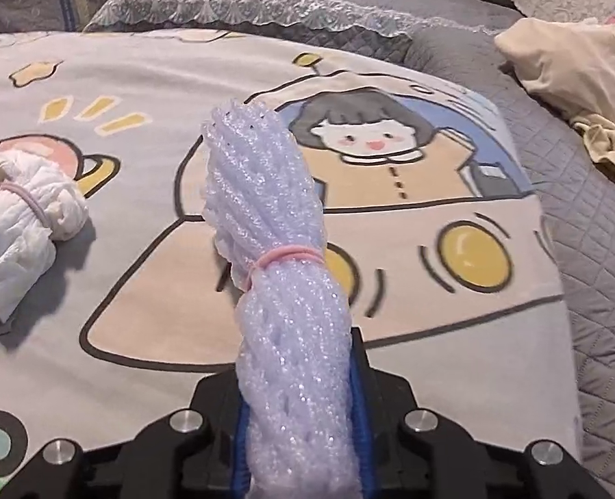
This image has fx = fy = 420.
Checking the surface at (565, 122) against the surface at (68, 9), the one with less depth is the surface at (565, 122).
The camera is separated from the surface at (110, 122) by 26 centimetres.
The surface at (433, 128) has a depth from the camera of 29 centimetres.
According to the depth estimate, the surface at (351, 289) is 18 centimetres from the camera.
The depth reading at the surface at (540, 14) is 128 centimetres.
